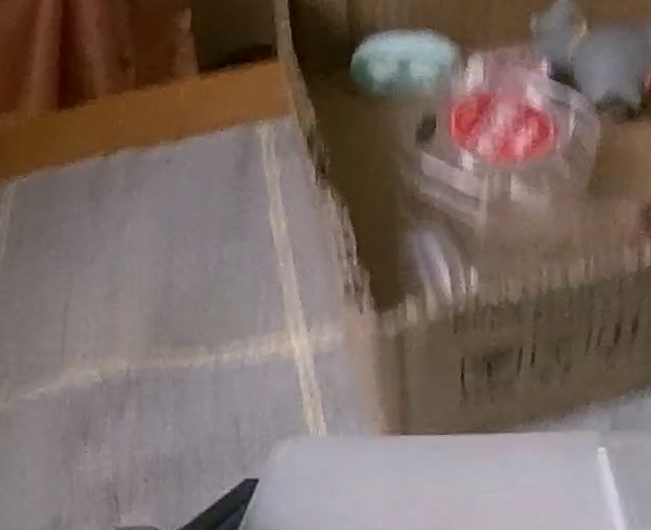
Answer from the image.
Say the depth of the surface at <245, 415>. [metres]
0.279

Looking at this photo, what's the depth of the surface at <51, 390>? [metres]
0.293

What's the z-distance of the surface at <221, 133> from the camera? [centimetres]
40.3

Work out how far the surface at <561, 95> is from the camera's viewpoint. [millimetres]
301

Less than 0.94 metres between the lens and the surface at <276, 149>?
Yes

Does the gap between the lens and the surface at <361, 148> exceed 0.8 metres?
No

